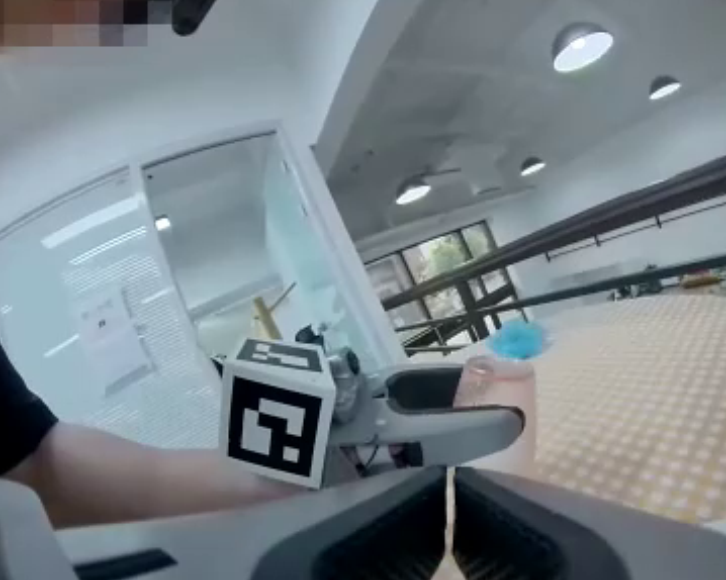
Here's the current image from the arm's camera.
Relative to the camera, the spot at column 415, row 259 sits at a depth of 631.7 cm.
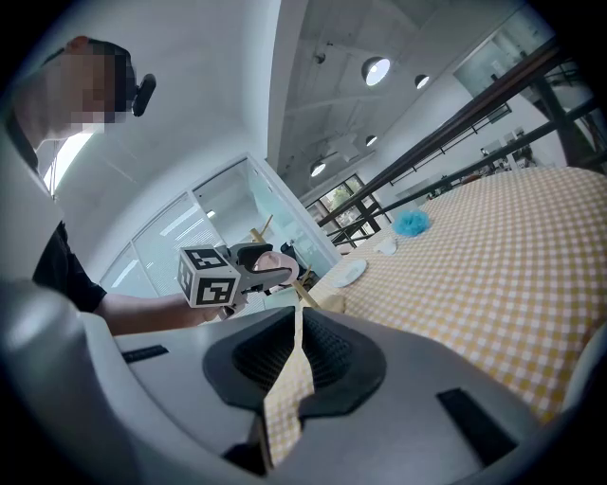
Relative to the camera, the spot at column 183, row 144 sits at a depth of 158.5 cm.
